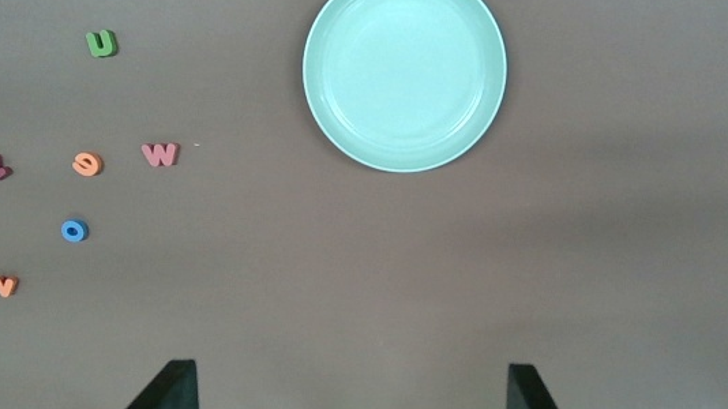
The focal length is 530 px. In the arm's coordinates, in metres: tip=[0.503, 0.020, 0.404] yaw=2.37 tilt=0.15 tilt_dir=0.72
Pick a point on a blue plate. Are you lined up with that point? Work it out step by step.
Blue plate: pixel (405, 57)
Going straight down, the gripper lands at: (381, 138)
Offset right in the picture ≈ 0.026 m
Offset up in the picture ≈ 0.082 m
Picture right, in the arm's axes = (cos(yaw), sin(yaw)) = (cos(2.37), sin(2.37)) = (-0.717, 0.697)
Picture up, in the arm's axes = (-sin(yaw), cos(yaw)) = (-0.697, -0.717)
Move = offset right × picture right + offset up × picture up = 0.026 × (-0.717, 0.697) + 0.082 × (-0.697, -0.717) = (-0.076, -0.041) m
New position = tip + move = (0.503, 0.020) + (-0.076, -0.041) = (0.427, -0.021) m
Length of the move = √((-0.076)² + (-0.041)²) = 0.086 m
Lined up (within 0.02 m)? 0.086 ≥ 0.02, so no
